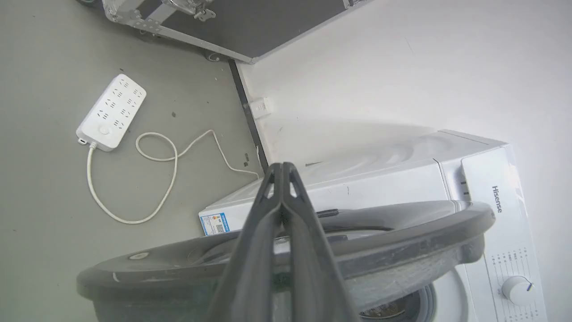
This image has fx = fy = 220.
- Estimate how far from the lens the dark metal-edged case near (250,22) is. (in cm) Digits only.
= 72.4
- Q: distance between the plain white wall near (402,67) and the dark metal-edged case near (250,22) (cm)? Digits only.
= 67.2
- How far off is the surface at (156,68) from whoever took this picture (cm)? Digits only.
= 77.5
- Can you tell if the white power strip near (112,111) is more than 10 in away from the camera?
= yes
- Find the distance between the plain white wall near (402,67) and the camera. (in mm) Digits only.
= 943
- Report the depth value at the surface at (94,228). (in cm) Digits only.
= 50.8
